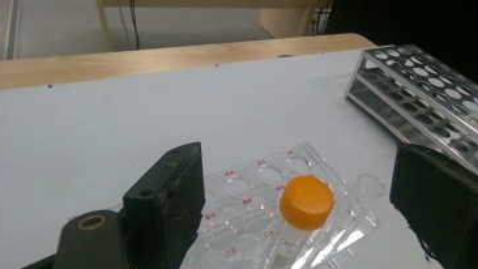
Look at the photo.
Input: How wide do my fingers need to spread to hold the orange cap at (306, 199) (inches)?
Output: around 0.8 inches
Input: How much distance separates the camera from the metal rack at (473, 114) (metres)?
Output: around 0.290 metres
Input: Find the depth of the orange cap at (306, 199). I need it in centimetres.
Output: around 11.3 centimetres
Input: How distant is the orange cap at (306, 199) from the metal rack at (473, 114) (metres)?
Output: around 0.271 metres
